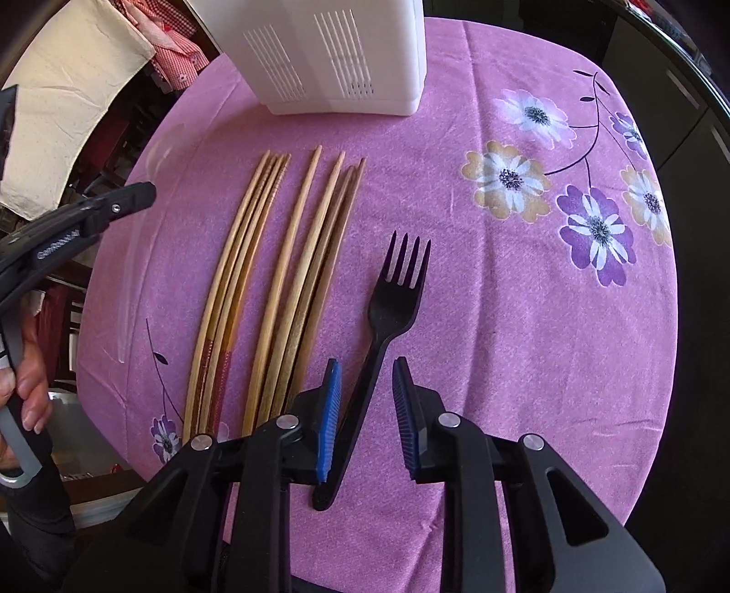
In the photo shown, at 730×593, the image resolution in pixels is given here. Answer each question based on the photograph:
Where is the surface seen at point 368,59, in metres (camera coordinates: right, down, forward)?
(0.004, -0.150, 0.127)

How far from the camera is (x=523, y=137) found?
156mm

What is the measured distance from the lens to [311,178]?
17.7 centimetres

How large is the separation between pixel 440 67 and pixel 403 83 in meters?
0.09

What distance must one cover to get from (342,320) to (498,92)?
227 millimetres

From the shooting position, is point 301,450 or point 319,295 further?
point 319,295

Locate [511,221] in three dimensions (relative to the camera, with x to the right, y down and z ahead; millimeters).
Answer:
(89, -47, 147)

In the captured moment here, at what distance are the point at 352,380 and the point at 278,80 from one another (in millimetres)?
217

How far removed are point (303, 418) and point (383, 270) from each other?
3.77 inches

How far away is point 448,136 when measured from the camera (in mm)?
166

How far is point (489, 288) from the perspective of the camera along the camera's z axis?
143mm

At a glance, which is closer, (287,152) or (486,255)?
(486,255)

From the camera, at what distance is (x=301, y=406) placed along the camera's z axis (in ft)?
0.28

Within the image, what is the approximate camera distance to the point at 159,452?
0.16 m

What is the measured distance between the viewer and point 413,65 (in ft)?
0.42

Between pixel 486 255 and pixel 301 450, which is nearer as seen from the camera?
pixel 301 450

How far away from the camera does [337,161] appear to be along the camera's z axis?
6.83 inches

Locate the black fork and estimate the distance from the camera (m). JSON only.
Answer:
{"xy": [388, 310], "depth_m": 0.149}
